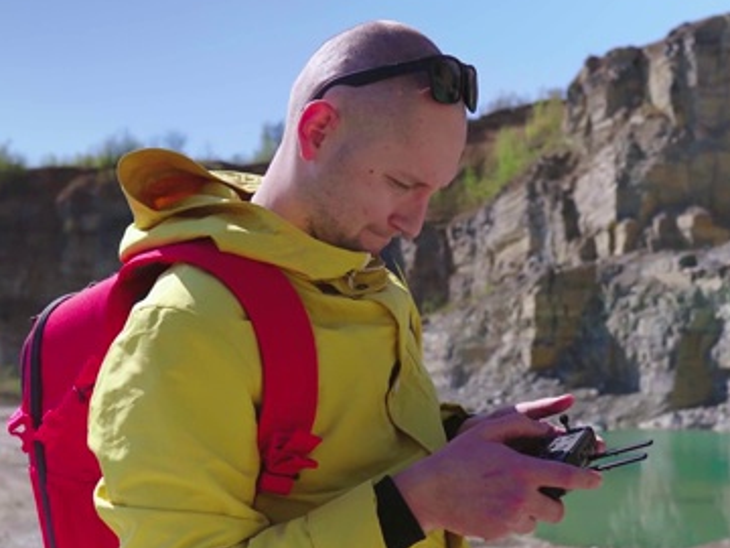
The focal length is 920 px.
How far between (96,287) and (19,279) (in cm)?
4274

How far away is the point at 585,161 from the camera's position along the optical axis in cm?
3007

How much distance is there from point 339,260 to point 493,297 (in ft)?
87.4

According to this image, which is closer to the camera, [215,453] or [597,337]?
[215,453]

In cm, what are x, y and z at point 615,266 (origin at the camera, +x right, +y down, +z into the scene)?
(672, -20, 2416)

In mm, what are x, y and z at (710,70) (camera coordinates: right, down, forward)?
(10510, -6215, 27265)

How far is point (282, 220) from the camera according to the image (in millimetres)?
1089

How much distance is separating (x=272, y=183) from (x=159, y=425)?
1.28 ft

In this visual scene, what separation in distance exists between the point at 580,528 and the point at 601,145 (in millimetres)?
23606

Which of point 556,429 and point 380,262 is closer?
point 556,429

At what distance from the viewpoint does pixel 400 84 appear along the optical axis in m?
1.08

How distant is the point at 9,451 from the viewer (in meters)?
12.3

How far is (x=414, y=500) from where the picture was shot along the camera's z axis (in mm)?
931

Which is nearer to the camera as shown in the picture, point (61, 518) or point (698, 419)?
point (61, 518)

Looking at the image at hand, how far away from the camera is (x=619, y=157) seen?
2771cm

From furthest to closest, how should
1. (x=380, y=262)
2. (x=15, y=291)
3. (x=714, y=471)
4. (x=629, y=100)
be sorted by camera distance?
(x=15, y=291) > (x=629, y=100) > (x=714, y=471) > (x=380, y=262)

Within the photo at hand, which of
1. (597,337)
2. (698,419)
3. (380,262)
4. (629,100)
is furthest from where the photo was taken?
(629,100)

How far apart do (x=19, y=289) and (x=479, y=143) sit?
21.3 metres

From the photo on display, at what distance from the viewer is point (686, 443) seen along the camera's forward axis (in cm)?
1561

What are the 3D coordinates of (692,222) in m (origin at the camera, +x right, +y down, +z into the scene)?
(9.22, -1.47, 25.17)

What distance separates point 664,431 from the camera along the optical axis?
1851cm

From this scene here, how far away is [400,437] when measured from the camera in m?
1.15

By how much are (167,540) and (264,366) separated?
0.20m
